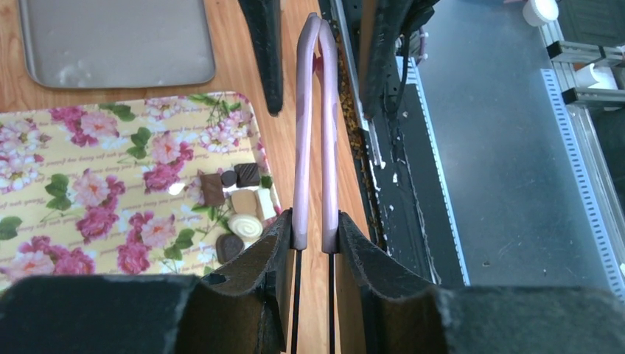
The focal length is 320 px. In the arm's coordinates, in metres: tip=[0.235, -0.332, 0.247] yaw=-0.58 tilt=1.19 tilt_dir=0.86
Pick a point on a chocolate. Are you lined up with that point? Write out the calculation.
Chocolate: at (228, 245)
Spot straight below the gripper: (315, 217)
Error right in the picture ≈ -0.024 m
Error up in the picture ≈ 0.001 m
Picture right, in the arm's axes = (cos(yaw), sin(yaw)) = (cos(-0.58), sin(-0.58)) = (0.836, -0.548)
Picture up, in the arm's axes = (-sin(yaw), cos(yaw)) = (0.548, 0.836)
Move = error right × picture right + error up × picture up = -0.024 × (0.836, -0.548) + 0.001 × (0.548, 0.836) = (-0.020, 0.014) m
Goal = tip + move = (0.235, -0.332) + (-0.020, 0.014) = (0.215, -0.318) m
Length of the move = √((-0.020)² + 0.014²) = 0.024 m
Lined up (within 0.02 m)? 0.024 ≥ 0.02, so no
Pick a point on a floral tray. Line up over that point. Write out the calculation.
Floral tray: at (105, 214)
Spot straight below the gripper: (315, 217)
Error right in the picture ≈ -0.145 m
Error up in the picture ≈ 0.027 m
Picture right, in the arm's axes = (cos(yaw), sin(yaw)) = (cos(-0.58), sin(-0.58)) = (0.836, -0.548)
Picture up, in the arm's axes = (-sin(yaw), cos(yaw)) = (0.548, 0.836)
Move = error right × picture right + error up × picture up = -0.145 × (0.836, -0.548) + 0.027 × (0.548, 0.836) = (-0.106, 0.102) m
Goal = tip + move = (0.235, -0.332) + (-0.106, 0.102) = (0.129, -0.230) m
Length of the move = √((-0.106)² + 0.102²) = 0.147 m
Already lined up (within 0.02 m)? 0.147 ≥ 0.02, so no
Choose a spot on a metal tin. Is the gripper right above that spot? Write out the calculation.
Metal tin: at (111, 43)
Spot straight below the gripper: (315, 217)
Error right in the picture ≈ -0.172 m
Error up in the picture ≈ 0.219 m
Picture right, in the arm's axes = (cos(yaw), sin(yaw)) = (cos(-0.58), sin(-0.58)) = (0.836, -0.548)
Picture up, in the arm's axes = (-sin(yaw), cos(yaw)) = (0.548, 0.836)
Move = error right × picture right + error up × picture up = -0.172 × (0.836, -0.548) + 0.219 × (0.548, 0.836) = (-0.024, 0.277) m
Goal = tip + move = (0.235, -0.332) + (-0.024, 0.277) = (0.211, -0.055) m
Length of the move = √((-0.024)² + 0.277²) = 0.278 m
Lined up (within 0.02 m)? 0.278 ≥ 0.02, so no
